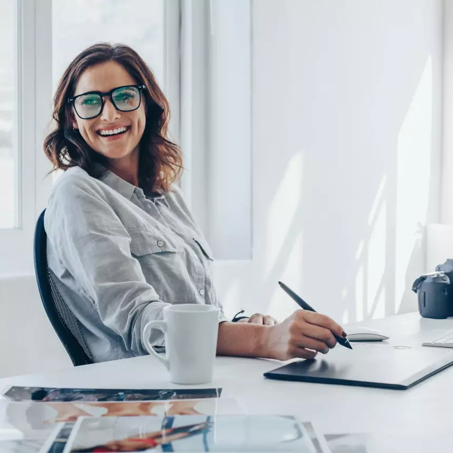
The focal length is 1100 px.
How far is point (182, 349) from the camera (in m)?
1.526
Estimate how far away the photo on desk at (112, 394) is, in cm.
148.1
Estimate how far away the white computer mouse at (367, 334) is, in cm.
188.7
